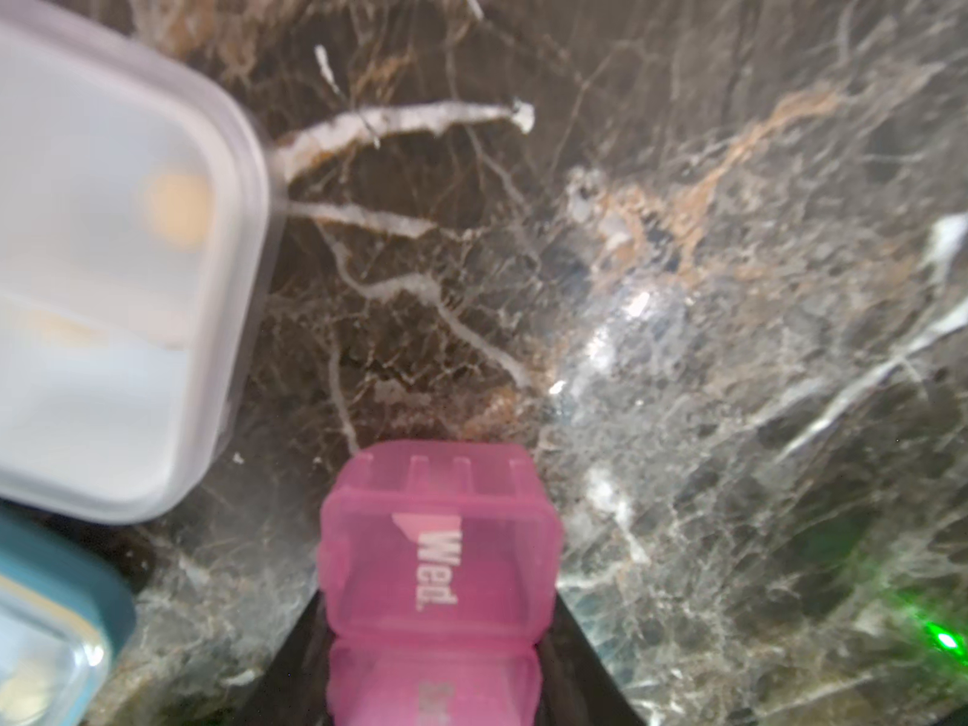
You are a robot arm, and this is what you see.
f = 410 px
1. What two moves in the plane normal to the approach direction would put the TCP in line with the small pink pillbox at (438, 539)?
About 0.0 in to the left and 1.3 in up.
2. Relative to the gripper, where exactly is the frosted white pillbox at (45, 252): left/right, above/below, ahead/behind?
Shift 2.2 in to the left, 3.0 in up and 0.2 in back.
3. How far does the camera sit from the small pink pillbox at (438, 539)?
The depth is 2.7 in.
